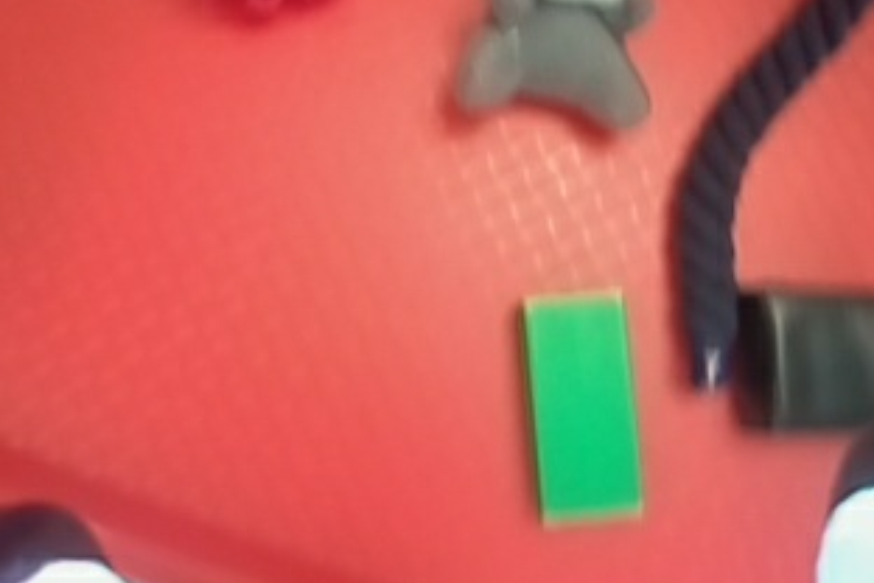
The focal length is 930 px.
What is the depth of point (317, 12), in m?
0.287
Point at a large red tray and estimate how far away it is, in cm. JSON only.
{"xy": [149, 259], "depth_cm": 27.2}
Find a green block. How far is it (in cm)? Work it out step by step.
Position in the image: (578, 343)
Endpoints: (573, 294), (593, 520)
Apparent span = √((593 - 573)² + (520 - 294)²) = 227 px
Real span ≈ 6.4 cm
Depth = focal length × real span / apparent span = 930 × 6.4 / 227 = 26.2 cm
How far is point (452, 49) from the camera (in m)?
0.289
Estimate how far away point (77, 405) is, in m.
0.264
